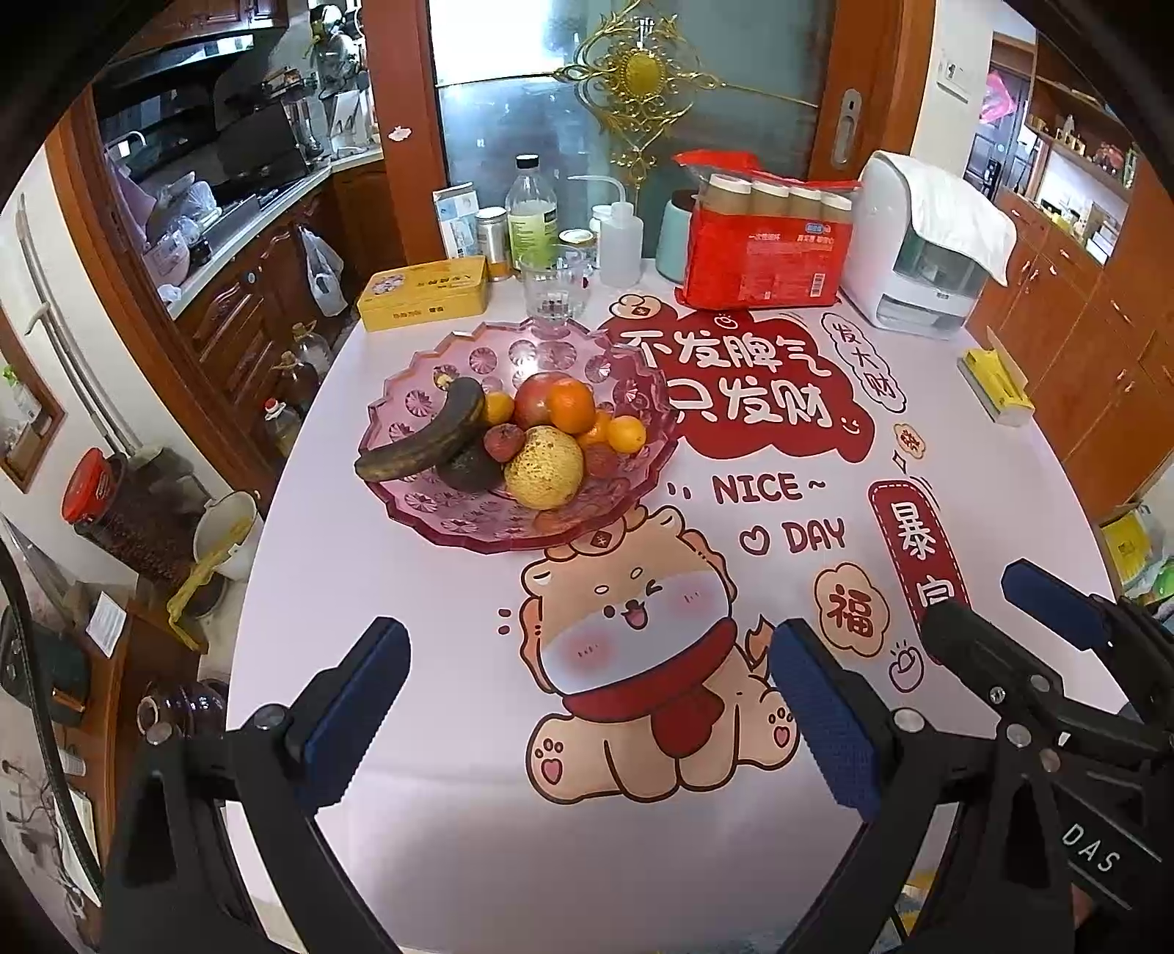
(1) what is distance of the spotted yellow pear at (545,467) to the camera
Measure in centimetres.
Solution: 34.8
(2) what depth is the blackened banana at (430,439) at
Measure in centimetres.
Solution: 32.6
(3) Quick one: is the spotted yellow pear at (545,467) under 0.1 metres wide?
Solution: yep
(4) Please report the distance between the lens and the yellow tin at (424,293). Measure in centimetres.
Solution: 54.1
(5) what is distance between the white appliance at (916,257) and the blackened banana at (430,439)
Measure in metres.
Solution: 0.706
